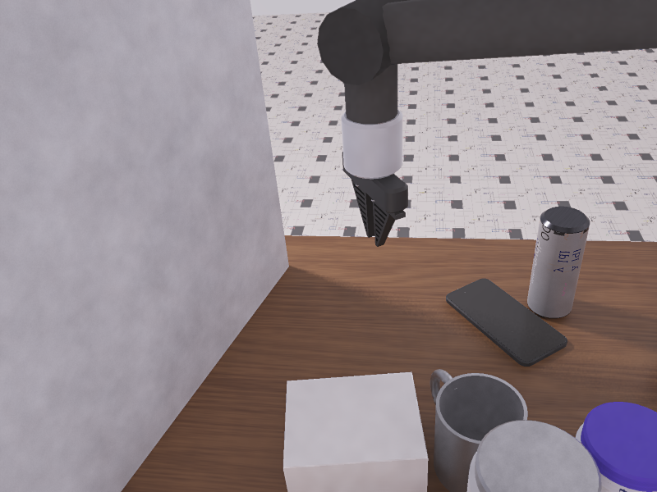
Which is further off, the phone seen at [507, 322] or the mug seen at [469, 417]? The phone sits farther back.
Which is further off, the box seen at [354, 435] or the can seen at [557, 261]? The can sits farther back.
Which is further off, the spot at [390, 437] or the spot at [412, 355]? The spot at [412, 355] sits farther back.
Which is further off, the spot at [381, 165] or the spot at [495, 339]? The spot at [495, 339] sits farther back.
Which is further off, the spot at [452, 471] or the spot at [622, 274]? The spot at [622, 274] sits farther back.
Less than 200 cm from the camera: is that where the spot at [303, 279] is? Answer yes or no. Yes.
